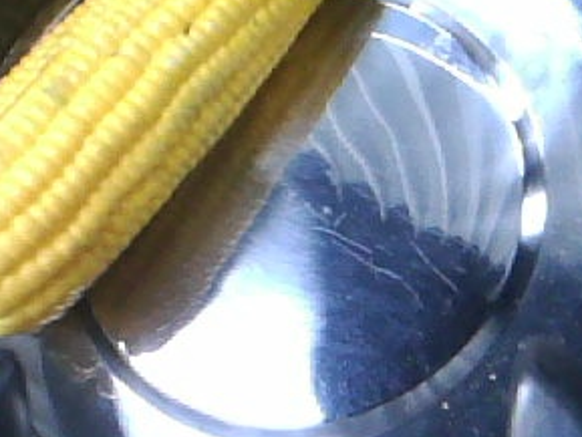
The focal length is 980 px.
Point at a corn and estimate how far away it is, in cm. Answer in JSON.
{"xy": [35, 192], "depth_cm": 22.9}
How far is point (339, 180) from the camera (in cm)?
27.6
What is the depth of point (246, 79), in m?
0.251
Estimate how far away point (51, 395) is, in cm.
26.7
